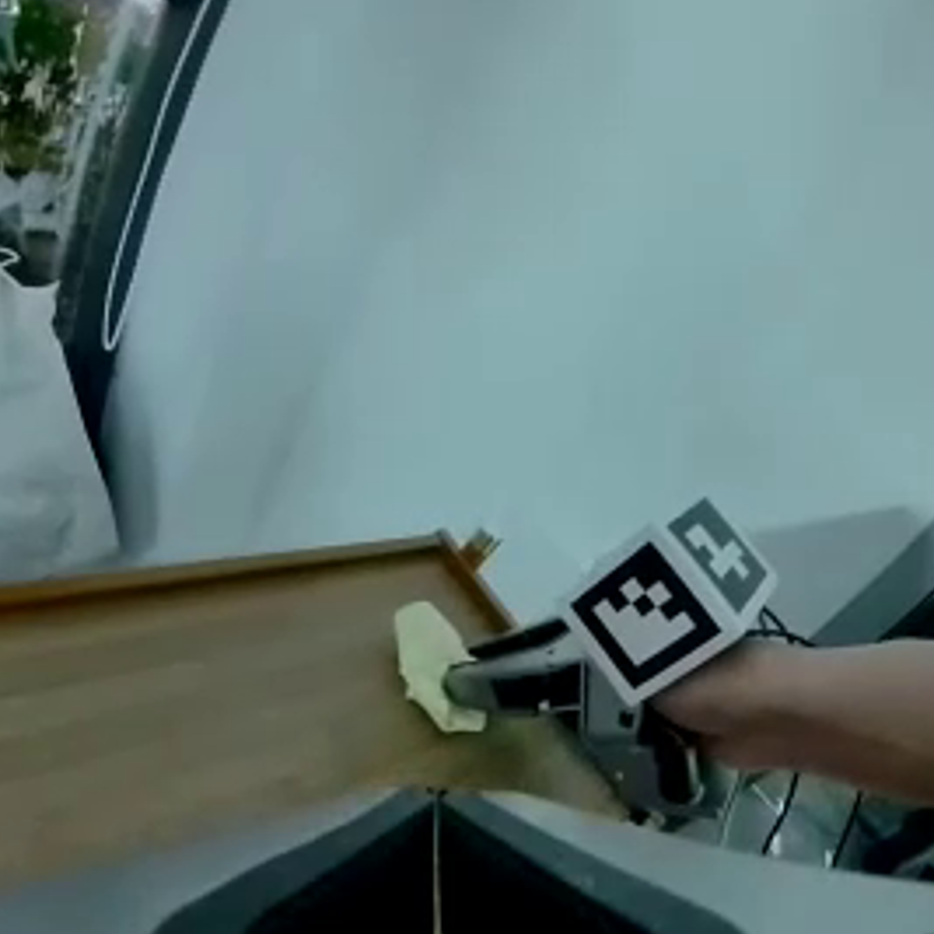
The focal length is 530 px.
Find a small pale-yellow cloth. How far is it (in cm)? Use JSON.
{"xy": [432, 648], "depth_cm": 35.8}
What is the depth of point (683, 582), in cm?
21.8
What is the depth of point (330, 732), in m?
0.295
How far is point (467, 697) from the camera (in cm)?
33.5
